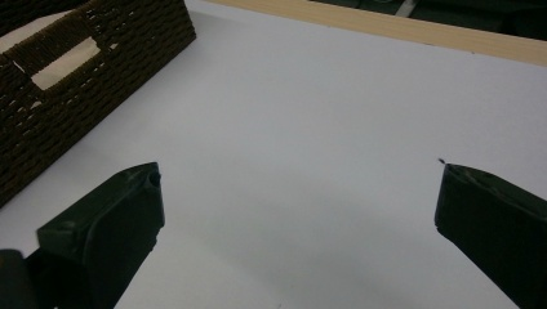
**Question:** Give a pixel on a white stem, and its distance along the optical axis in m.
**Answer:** can't see any white stem

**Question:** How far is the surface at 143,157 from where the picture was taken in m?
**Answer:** 0.328 metres

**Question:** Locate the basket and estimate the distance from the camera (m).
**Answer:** 78,71, 0.324 metres

